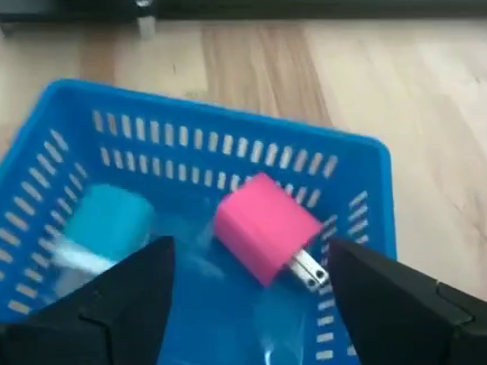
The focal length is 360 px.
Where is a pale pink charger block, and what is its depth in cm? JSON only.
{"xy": [265, 227], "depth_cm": 15.6}
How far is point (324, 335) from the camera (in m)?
0.15
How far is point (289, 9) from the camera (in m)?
0.29
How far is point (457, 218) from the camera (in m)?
0.21
